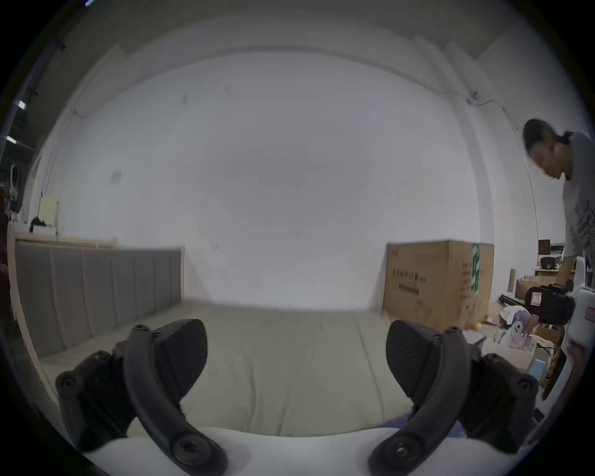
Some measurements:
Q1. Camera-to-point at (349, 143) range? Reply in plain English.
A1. Roughly 4.1 ft from the viewpoint.

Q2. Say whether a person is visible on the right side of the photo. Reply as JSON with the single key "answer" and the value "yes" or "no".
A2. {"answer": "yes"}

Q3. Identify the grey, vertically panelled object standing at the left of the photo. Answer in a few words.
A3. A padded headboard

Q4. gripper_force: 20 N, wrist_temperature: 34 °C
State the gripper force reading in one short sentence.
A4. The gripper force is 20 N.

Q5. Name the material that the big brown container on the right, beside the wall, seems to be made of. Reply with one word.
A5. Cardboard

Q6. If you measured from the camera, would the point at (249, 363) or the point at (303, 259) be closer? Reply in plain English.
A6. It looks like the point at (249, 363) is nearer.

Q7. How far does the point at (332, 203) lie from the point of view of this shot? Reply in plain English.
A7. About 4.0 ft from the camera.

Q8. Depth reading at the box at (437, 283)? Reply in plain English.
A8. 2.2 ft, roughly.

